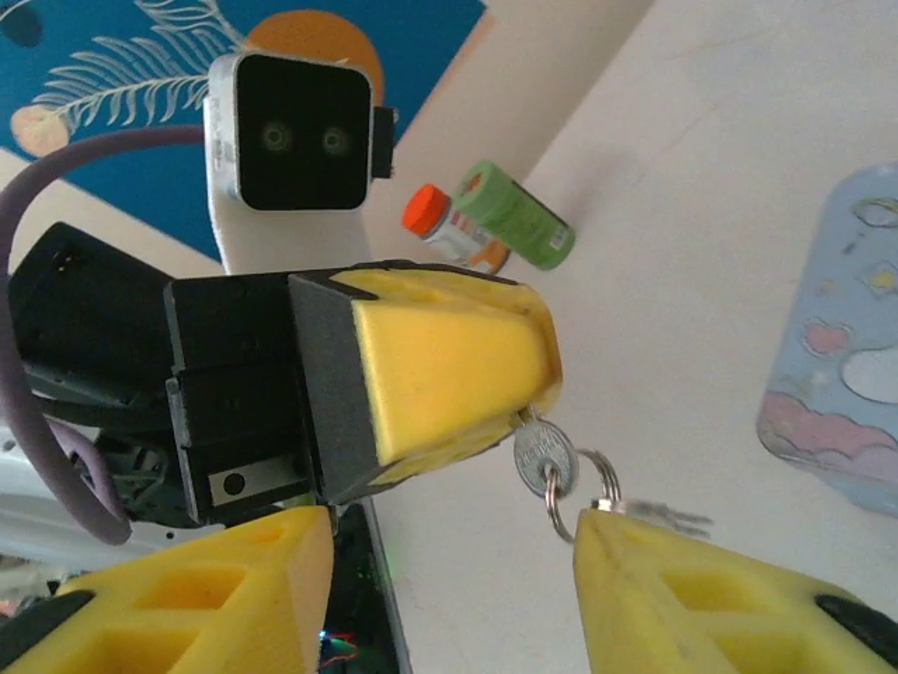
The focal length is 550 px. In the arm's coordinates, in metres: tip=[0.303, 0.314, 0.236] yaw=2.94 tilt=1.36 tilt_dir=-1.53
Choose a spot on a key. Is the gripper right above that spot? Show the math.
Key: at (542, 458)
Spot straight below the gripper: below the image
Gap right in the image: about 0.005 m
Gap up in the image: about 0.022 m
Image right, in the arm's axes = (cos(yaw), sin(yaw)) = (cos(2.94), sin(2.94)) = (-0.980, 0.200)
Image up, in the arm's axes = (-sin(yaw), cos(yaw)) = (-0.200, -0.980)
Move = gap right * image right + gap up * image up = 0.005 * (-0.980, 0.200) + 0.022 * (-0.200, -0.980) = (-0.009, -0.021) m
Goal = tip + move = (0.303, 0.314) + (-0.009, -0.021) = (0.294, 0.293) m
Distance to move = sqrt((-0.009)^2 + (-0.021)^2) = 0.023 m
Lined up (within 0.02 m)? 0.023 >= 0.02, so no
